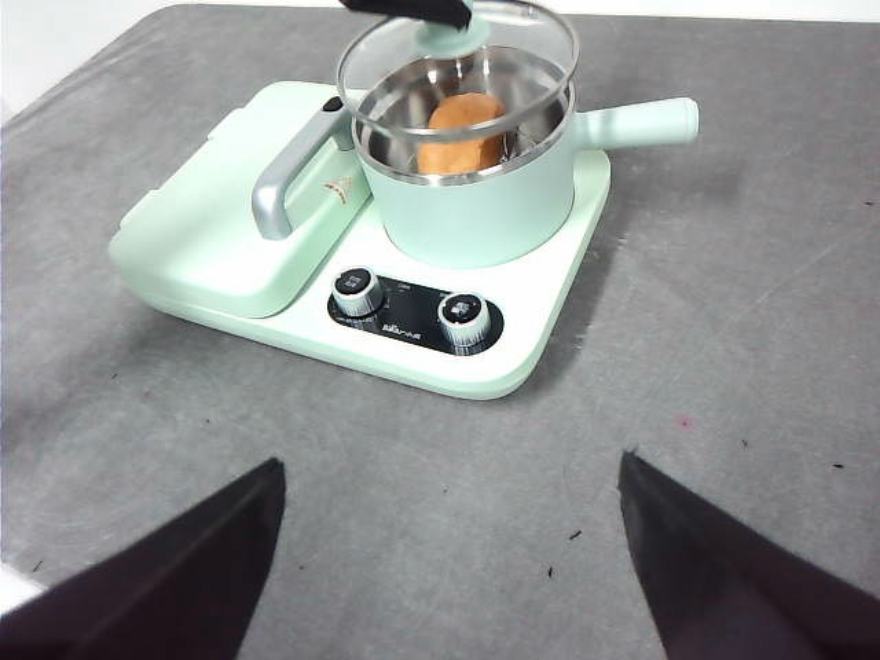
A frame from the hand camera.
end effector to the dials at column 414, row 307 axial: 308 mm
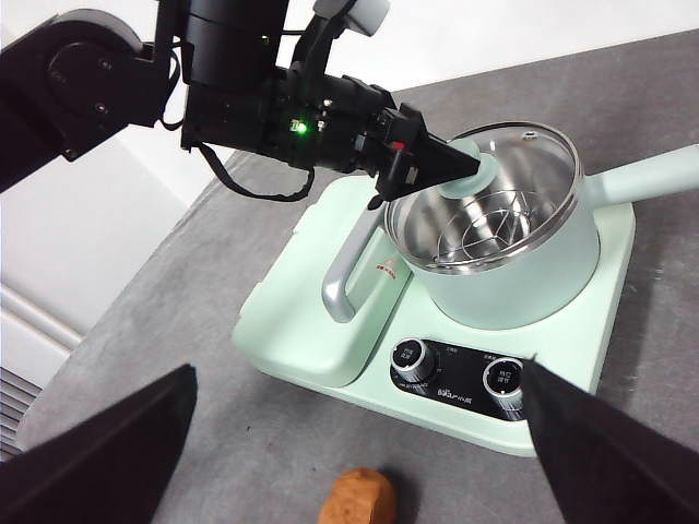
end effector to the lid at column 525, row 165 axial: 296 mm
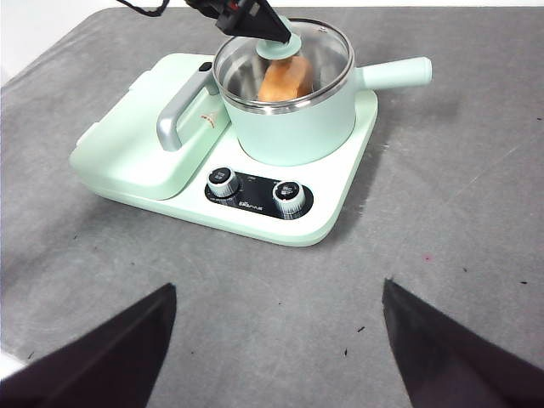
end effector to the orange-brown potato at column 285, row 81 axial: 336 mm
